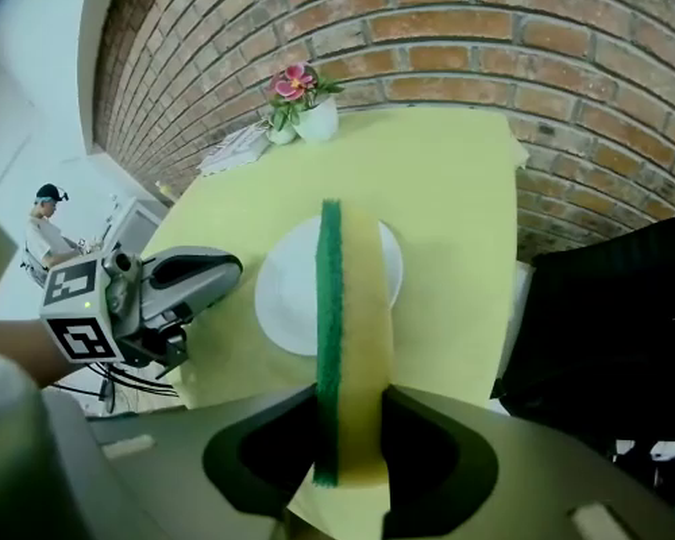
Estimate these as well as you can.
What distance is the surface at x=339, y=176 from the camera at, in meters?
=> 0.286 meters
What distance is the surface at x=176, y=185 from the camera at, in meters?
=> 1.276 meters
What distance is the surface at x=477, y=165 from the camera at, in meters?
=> 0.210 meters
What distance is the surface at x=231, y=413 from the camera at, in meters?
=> 0.057 meters
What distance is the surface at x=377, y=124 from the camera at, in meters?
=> 0.337 meters
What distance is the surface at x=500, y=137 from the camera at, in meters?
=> 0.223 meters
